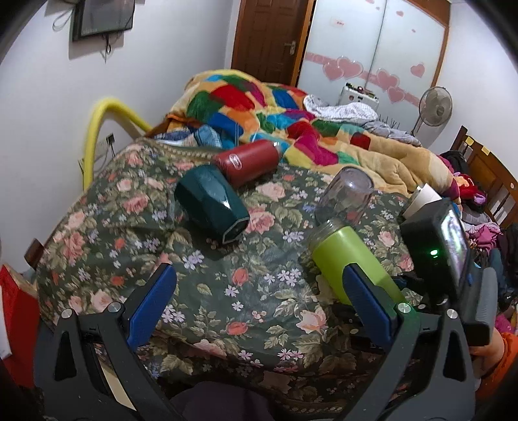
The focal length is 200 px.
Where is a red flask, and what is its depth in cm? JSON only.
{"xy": [249, 162], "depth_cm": 30.0}
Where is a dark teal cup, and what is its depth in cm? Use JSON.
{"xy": [210, 204], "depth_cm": 22.0}
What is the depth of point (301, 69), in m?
1.679
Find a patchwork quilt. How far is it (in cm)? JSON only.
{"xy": [275, 110], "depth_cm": 83.2}
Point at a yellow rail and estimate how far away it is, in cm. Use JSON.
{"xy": [97, 130], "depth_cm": 78.5}
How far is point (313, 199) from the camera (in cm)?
32.3
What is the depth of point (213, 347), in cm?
16.6
